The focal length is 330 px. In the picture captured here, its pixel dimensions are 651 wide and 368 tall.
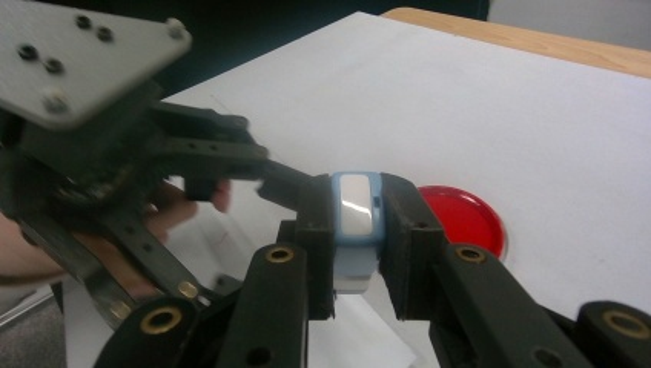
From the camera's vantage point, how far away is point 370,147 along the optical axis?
30.3 cm

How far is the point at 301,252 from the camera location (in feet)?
0.234

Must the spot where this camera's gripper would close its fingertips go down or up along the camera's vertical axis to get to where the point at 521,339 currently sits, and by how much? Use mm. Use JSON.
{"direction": "down", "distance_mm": 16}

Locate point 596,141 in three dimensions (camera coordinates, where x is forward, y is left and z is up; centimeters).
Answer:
(25.9, -21.2, 3.3)

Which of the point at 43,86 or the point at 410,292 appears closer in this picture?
the point at 410,292

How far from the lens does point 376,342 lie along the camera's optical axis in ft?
0.597

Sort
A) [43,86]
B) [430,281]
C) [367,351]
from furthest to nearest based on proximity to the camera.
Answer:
[367,351], [43,86], [430,281]

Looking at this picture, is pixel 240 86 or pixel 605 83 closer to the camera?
pixel 605 83

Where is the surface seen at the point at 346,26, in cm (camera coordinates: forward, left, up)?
(51.7, -3.3, 24.4)

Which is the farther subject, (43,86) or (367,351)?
(367,351)

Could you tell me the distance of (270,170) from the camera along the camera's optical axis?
16.6 cm

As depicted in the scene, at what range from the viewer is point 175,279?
0.123 m

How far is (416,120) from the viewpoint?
320mm

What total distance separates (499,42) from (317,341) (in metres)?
0.441

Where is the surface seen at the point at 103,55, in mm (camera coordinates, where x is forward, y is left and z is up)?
(112, 75, 43)

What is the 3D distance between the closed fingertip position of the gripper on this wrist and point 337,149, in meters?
0.202

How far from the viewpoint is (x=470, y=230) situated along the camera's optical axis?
0.208 meters

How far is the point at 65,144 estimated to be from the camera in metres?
0.121

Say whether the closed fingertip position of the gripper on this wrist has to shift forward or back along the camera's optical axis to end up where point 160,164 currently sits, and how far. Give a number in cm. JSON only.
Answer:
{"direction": "forward", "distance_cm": 3.8}

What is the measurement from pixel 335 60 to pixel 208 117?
31.1 cm

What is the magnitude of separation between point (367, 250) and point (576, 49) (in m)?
0.453

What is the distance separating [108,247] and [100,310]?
2.8 cm

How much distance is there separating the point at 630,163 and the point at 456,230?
14.6 cm

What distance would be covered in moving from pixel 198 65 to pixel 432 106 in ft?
1.738

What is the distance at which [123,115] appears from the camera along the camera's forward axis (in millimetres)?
139

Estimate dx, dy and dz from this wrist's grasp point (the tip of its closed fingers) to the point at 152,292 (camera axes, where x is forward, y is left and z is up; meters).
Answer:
(0.014, 0.074, -0.035)

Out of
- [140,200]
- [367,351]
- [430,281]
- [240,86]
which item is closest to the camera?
[430,281]
